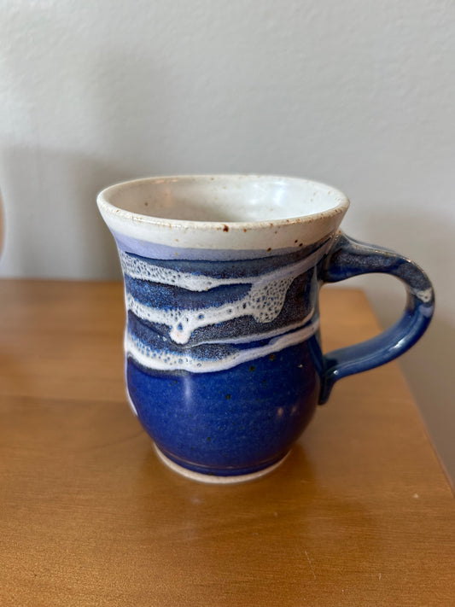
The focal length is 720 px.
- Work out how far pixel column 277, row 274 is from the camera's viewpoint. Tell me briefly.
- The depth of pixel column 277, row 274 is 25 centimetres.
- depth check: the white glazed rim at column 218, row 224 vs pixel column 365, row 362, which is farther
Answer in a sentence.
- Seen from the camera, of the white glazed rim at column 218, row 224 and pixel column 365, row 362 the further one is pixel column 365, row 362.
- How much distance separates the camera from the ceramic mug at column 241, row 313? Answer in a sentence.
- The estimated depth of the ceramic mug at column 241, row 313 from the camera is 25 centimetres.
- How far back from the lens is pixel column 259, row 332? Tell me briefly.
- The depth of pixel column 259, row 332 is 26 centimetres.
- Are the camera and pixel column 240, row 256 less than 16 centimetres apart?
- No.
